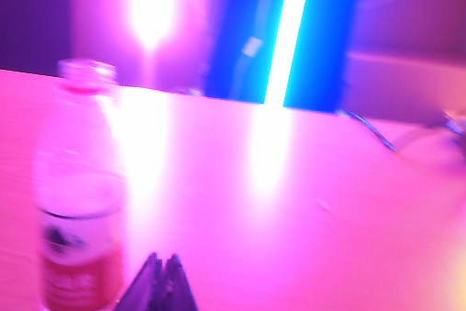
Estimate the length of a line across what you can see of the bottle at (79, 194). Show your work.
Real span ≈ 6.1 cm
Edge pixels: (36, 194), (123, 194)
Apparent span = 123 − 36 = 87 px
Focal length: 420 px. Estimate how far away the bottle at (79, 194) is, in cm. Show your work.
Depth = focal length × real span / apparent span = 420 × 6.1 / 87 = 29.4 cm
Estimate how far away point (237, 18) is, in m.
1.357
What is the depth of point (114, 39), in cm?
164.6
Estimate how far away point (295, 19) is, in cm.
131.8
